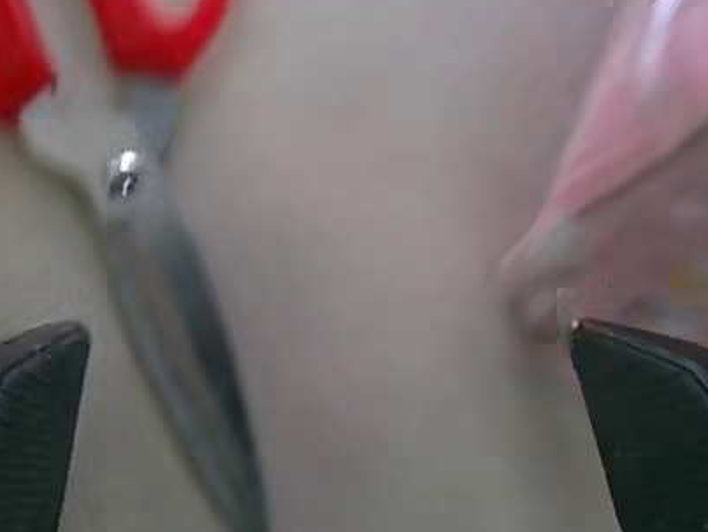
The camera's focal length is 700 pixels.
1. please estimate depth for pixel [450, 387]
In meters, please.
0.114
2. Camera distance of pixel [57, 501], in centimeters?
7.9
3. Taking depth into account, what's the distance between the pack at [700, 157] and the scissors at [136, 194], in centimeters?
7.9
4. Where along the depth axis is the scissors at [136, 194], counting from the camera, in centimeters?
11.0
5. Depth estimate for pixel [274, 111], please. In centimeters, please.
12.3
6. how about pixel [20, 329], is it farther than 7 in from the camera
Nope
